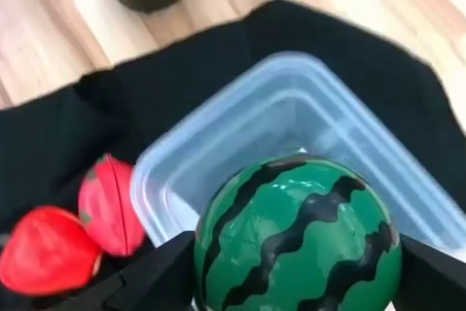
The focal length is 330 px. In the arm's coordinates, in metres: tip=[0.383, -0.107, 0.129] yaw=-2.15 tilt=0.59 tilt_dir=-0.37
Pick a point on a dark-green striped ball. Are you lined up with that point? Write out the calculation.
Dark-green striped ball: at (293, 269)
Where the gripper would land: (296, 245)
Offset right in the image ≈ 0.000 m
Offset up in the image ≈ -0.007 m
Image right, in the arm's axes = (cos(yaw), sin(yaw)) = (cos(-2.15), sin(-2.15)) = (-0.547, -0.837)
Image up, in the arm's axes = (-sin(yaw), cos(yaw)) = (0.837, -0.547)
Move = offset right · image right + offset up · image up = 0.000 · (-0.547, -0.837) + (-0.007) · (0.837, -0.547) = (-0.006, 0.004) m
New position = tip + move = (0.383, -0.107) + (-0.006, 0.004) = (0.377, -0.103) m
Length of the move = √((-0.006)² + 0.004²) = 0.007 m
Lined up (within 0.02 m)? 0.007 < 0.02, so yes
